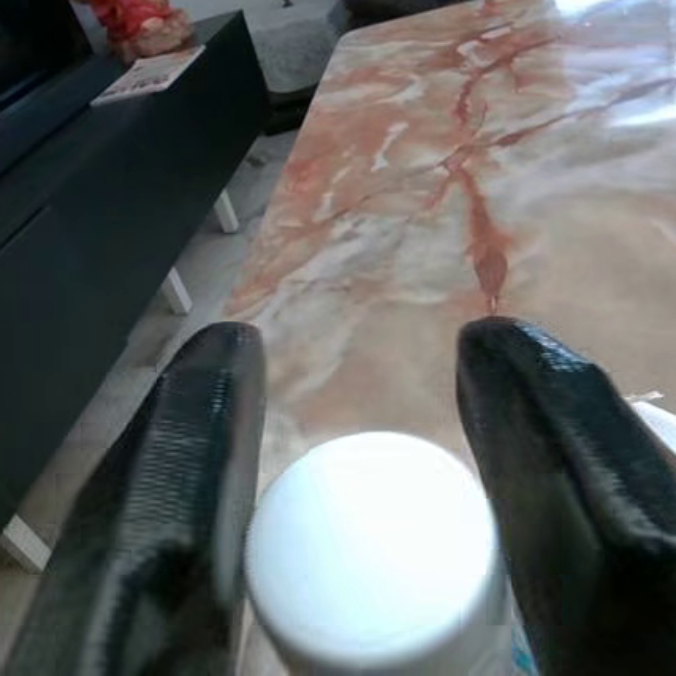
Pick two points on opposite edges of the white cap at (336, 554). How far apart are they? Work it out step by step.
Physical size ≈ 2.8 cm
Edge pixels: (246, 554), (501, 554)
Apparent size = 501 - 246 = 255 px
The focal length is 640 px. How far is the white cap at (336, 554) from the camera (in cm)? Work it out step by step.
Distance = focal length × physical size / apparent size = 640 × 2.8 / 255 = 7.0 cm
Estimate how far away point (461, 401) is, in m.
0.102
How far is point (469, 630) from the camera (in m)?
0.065
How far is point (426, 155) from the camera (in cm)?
44.6
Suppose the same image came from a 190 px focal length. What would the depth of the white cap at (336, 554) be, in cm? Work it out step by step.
Distance = focal length × physical size / apparent size = 190 × 2.8 / 255 = 2.1 cm
